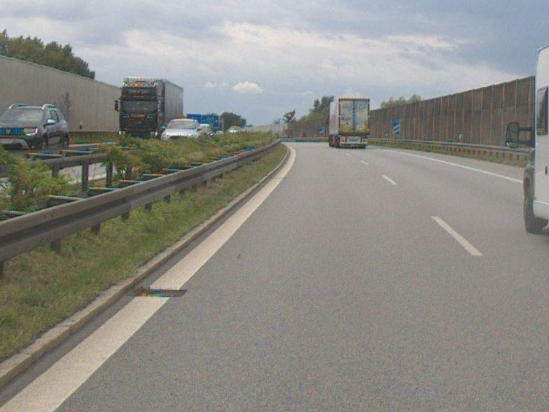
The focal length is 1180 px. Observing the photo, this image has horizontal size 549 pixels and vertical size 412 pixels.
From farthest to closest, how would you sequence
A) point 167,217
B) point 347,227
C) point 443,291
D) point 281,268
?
point 347,227
point 167,217
point 281,268
point 443,291

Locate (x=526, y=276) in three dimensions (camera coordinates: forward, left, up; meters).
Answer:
(12.11, -2.61, -0.70)

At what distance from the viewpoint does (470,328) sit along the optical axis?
893 centimetres

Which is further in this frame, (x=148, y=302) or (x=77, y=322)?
(x=148, y=302)

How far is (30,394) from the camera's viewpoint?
686 cm

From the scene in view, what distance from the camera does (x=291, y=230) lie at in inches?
683

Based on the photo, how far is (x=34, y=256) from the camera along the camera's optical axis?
11.3 m

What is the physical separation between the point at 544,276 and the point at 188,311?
4.12 m

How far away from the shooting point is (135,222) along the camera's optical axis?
1594 cm

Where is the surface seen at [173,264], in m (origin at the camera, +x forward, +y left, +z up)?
(13.10, 1.10, -0.60)

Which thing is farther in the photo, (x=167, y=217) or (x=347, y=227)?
(x=347, y=227)

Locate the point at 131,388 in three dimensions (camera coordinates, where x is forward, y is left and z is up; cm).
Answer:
(697, 82, -100)

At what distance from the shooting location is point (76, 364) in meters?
7.74

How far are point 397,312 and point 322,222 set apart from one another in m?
9.05

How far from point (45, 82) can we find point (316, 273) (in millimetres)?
64788

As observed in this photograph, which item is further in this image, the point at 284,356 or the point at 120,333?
the point at 120,333

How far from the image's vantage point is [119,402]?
664 cm

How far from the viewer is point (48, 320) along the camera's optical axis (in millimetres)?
8661

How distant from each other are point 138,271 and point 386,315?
296cm

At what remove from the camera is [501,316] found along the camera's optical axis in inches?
376

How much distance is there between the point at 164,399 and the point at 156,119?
67.1 m

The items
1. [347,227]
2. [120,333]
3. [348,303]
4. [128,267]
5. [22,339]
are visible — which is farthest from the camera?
[347,227]

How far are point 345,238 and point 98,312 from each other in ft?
22.7
